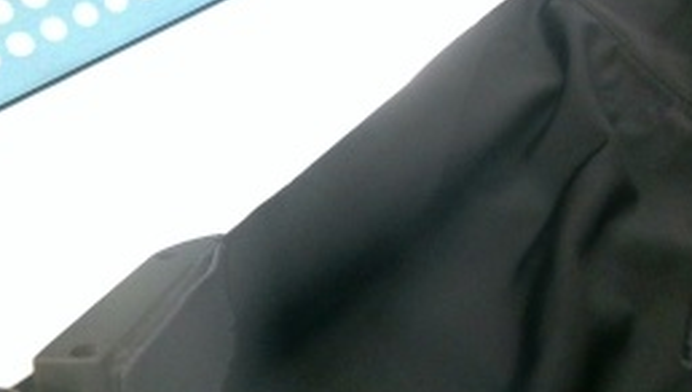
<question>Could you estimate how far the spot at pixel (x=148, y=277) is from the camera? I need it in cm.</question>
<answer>Looks like 8.3 cm.</answer>
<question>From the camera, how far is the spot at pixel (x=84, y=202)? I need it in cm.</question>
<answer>Its depth is about 22.6 cm.</answer>
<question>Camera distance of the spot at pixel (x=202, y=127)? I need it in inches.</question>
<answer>9.7 in, roughly.</answer>
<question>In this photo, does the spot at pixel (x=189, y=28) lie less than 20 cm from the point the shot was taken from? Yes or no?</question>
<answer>No</answer>
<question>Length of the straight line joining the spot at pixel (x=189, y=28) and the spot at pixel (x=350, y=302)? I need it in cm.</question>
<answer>About 18.5 cm apart.</answer>
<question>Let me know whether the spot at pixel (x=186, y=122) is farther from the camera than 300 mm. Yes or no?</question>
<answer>No</answer>
